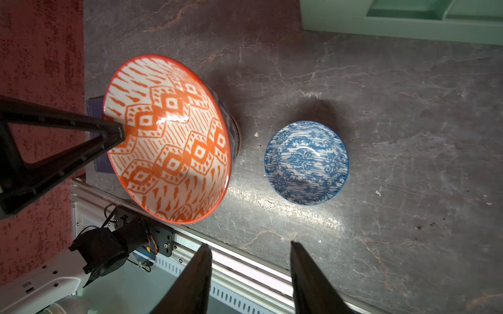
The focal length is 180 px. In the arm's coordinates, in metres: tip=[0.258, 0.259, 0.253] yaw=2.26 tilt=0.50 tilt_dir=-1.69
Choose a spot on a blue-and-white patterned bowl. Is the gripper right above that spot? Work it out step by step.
Blue-and-white patterned bowl: at (306, 161)
Going straight down, the gripper lands at: (295, 170)
Error right in the image ≈ 0.018 m
Error up in the image ≈ 0.015 m
Image right, in the arm's axes = (cos(yaw), sin(yaw)) = (cos(2.26), sin(2.26)) = (-0.636, 0.772)
Image up, in the arm's axes = (-sin(yaw), cos(yaw)) = (-0.772, -0.636)
Move = error right * image right + error up * image up = 0.018 * (-0.636, 0.772) + 0.015 * (-0.772, -0.636) = (-0.023, 0.004) m
Target = tip + move = (0.258, 0.259) + (-0.023, 0.004) = (0.235, 0.263) m
Distance to move = sqrt((-0.023)^2 + 0.004^2) = 0.023 m
Lined up (within 0.02 m)? 0.023 >= 0.02, so no
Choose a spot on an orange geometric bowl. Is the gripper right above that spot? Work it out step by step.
Orange geometric bowl: at (171, 160)
Going straight down, the gripper lands at: (295, 170)
Error right in the image ≈ -0.105 m
Error up in the image ≈ 0.033 m
Image right, in the arm's axes = (cos(yaw), sin(yaw)) = (cos(2.26), sin(2.26)) = (-0.636, 0.772)
Image up, in the arm's axes = (-sin(yaw), cos(yaw)) = (-0.772, -0.636)
Move = error right * image right + error up * image up = -0.105 * (-0.636, 0.772) + 0.033 * (-0.772, -0.636) = (0.041, -0.102) m
Target = tip + move = (0.258, 0.259) + (0.041, -0.102) = (0.299, 0.157) m
Distance to move = sqrt(0.041^2 + (-0.102)^2) = 0.110 m
Lined up (within 0.02 m)? 0.110 >= 0.02, so no
